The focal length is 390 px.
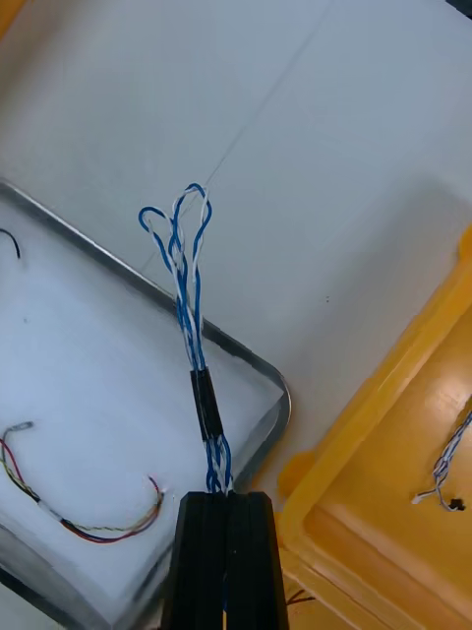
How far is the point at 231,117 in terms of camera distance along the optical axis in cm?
32.4

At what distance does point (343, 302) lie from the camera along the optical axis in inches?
12.79

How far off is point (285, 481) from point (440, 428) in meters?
0.136

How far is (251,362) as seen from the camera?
0.291 m

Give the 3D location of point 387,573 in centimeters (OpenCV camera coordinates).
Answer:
(12.3, 19.9, 29.5)

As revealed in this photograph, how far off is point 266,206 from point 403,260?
0.123 m

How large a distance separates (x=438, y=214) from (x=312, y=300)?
12.9 cm

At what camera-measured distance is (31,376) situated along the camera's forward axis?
322 mm

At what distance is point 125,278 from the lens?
1.050 feet

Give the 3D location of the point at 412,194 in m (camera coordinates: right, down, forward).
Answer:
(0.155, -0.101, 0.324)

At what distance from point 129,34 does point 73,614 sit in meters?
0.472

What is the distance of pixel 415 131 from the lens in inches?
12.76

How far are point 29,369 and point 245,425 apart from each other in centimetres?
18.6

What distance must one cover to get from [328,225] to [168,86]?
17.9 cm

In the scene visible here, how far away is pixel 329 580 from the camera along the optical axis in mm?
260

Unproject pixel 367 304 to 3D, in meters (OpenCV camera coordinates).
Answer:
(0.117, -0.008, 0.325)

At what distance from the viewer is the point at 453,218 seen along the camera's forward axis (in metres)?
0.324

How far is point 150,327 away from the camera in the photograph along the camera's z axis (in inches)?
12.64
